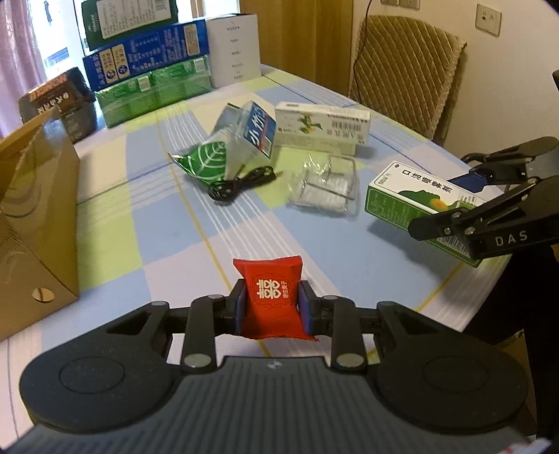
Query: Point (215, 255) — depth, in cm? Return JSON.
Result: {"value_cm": 23.6}
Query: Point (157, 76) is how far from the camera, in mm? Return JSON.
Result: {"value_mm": 449}
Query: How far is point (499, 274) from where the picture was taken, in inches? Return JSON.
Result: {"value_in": 7.7}
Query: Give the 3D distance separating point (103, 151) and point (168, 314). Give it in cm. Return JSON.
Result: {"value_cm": 45.7}
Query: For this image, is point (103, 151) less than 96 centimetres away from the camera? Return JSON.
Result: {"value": true}
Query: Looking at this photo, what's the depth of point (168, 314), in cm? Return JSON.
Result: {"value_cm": 8.9}
